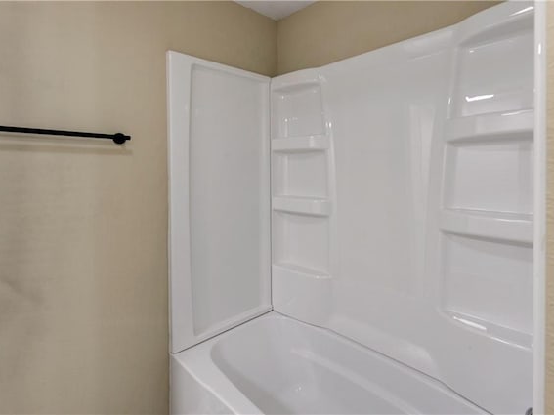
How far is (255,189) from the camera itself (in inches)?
72.2

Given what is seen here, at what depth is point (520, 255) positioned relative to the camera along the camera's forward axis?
3.50ft

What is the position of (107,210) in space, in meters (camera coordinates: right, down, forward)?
(-0.70, 0.01, 1.31)

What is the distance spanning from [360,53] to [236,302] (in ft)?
4.92

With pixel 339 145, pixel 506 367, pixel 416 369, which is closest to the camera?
pixel 506 367

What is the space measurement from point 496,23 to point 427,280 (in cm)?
100

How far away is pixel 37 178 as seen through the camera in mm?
1142

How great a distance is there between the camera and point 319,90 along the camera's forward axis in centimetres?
170

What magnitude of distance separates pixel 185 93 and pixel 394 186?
1.08 m

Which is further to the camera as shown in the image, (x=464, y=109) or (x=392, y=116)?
(x=392, y=116)

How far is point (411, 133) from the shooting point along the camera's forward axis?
133cm

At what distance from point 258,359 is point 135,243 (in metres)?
0.92

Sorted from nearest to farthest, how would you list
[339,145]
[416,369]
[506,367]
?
[506,367] < [416,369] < [339,145]

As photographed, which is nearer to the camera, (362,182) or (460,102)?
(460,102)

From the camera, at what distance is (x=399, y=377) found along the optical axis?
4.46ft

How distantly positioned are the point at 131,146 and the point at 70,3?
21.7 inches

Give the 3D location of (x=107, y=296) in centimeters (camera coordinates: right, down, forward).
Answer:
(-70, 37, 132)

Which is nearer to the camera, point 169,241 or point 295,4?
point 169,241

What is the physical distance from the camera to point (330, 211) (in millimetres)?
1649

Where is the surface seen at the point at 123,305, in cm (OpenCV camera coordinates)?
(-66, 42, 136)

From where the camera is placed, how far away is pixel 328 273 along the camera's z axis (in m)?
1.68

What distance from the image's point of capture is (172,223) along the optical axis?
4.82 feet

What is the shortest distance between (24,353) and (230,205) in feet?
3.31
